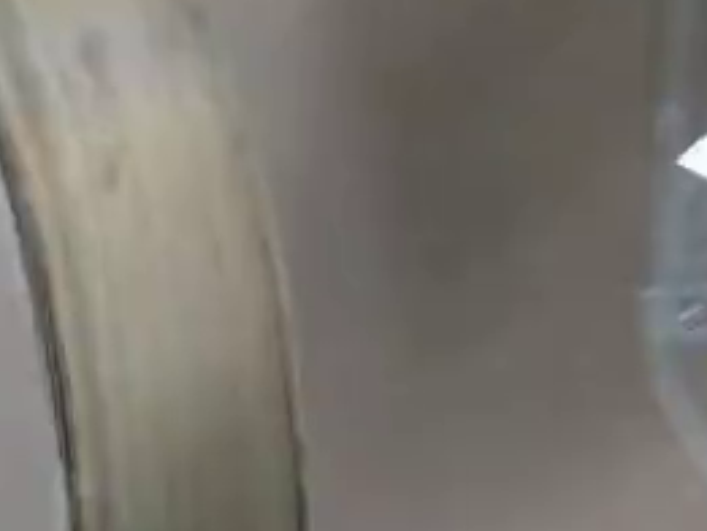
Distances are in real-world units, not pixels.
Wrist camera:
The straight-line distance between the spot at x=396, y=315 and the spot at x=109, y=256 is 38.1 centimeters.
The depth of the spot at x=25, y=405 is 51.8 centimeters.
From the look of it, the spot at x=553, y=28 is 39.6 centimeters from the camera.
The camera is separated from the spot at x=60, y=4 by 8.3 centimeters.
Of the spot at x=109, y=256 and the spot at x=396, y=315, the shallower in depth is the spot at x=109, y=256.
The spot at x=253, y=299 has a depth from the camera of 8.6 centimeters.
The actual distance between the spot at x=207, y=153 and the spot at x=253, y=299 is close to 1.2 centimeters.
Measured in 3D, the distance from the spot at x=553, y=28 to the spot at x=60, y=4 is 33.4 centimeters.
